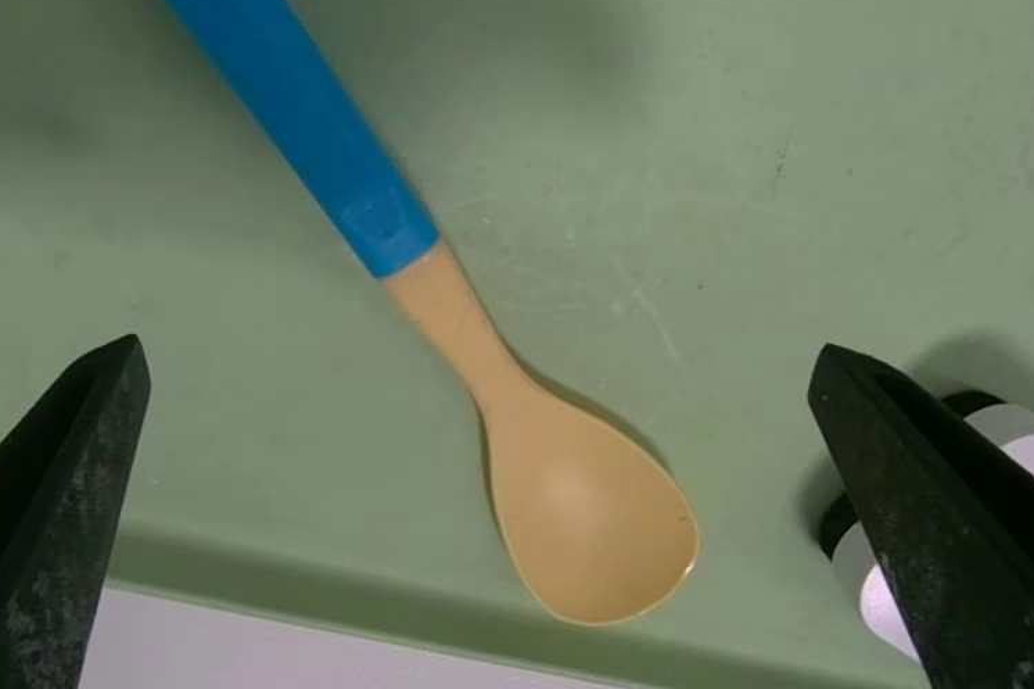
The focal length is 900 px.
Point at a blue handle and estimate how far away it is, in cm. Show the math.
Position in the image: (313, 131)
Opposite edges: (234, 90), (307, 35)
Size in the image = sqrt((307 - 234)^2 + (90 - 35)^2) = 91 px
Real size: about 1.4 cm
Depth = focal length * real size / size in the image = 900 * 1.4 / 91 = 13.8 cm
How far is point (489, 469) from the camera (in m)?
0.201
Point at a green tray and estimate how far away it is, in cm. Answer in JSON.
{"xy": [886, 124], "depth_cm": 17.8}
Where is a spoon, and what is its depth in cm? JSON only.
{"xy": [596, 519], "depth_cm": 20.6}
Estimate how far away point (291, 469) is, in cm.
19.3
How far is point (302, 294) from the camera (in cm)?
17.5
